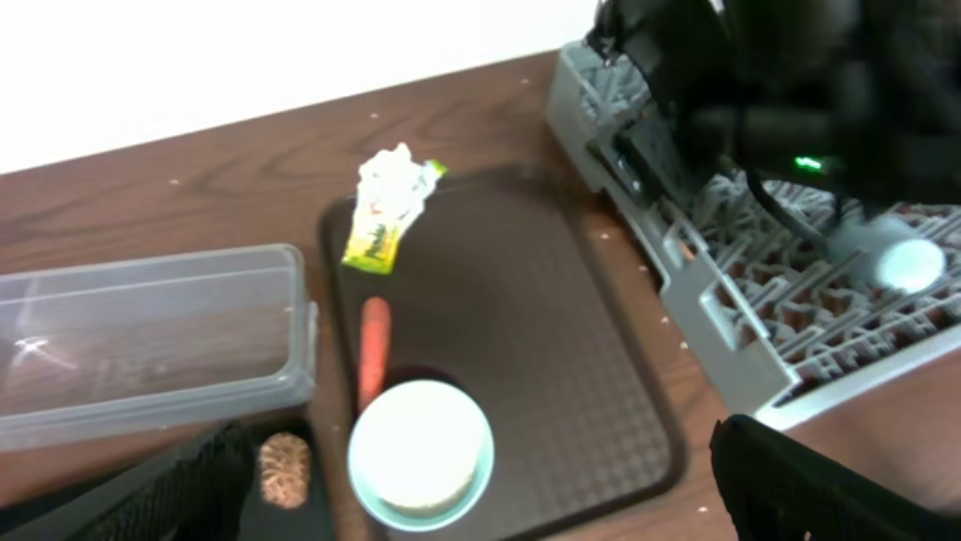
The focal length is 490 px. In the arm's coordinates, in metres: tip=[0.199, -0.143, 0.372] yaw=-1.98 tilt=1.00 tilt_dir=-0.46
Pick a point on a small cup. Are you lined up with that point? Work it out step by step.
Small cup: at (425, 421)
Spot straight below the gripper: (446, 537)
Error right in the picture ≈ -0.024 m
Error up in the picture ≈ 0.092 m
Picture right, in the arm's axes = (cos(yaw), sin(yaw)) = (cos(-1.98), sin(-1.98)) = (-0.398, -0.917)
Picture up, in the arm's axes = (-sin(yaw), cos(yaw)) = (0.917, -0.398)
Move = error right × picture right + error up × picture up = -0.024 × (-0.398, -0.917) + 0.092 × (0.917, -0.398) = (0.094, -0.015) m
New position = tip + move = (0.199, -0.143) + (0.094, -0.015) = (0.293, -0.158) m
Distance to move = √(0.094² + (-0.015)²) = 0.095 m
Lined up (within 0.02 m)? 0.095 ≥ 0.02, so no
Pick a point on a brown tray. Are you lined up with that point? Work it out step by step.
Brown tray: at (508, 320)
Spot straight below the gripper: (446, 537)
Error right in the picture ≈ 0.057 m
Error up in the picture ≈ 0.206 m
Picture right, in the arm's axes = (cos(yaw), sin(yaw)) = (cos(-1.98), sin(-1.98)) = (-0.398, -0.917)
Picture up, in the arm's axes = (-sin(yaw), cos(yaw)) = (0.917, -0.398)
Move = error right × picture right + error up × picture up = 0.057 × (-0.398, -0.917) + 0.206 × (0.917, -0.398) = (0.166, -0.134) m
New position = tip + move = (0.199, -0.143) + (0.166, -0.134) = (0.365, -0.277) m
Distance to move = √(0.166² + (-0.134)²) = 0.213 m
Lined up (within 0.02 m)? 0.213 ≥ 0.02, so no
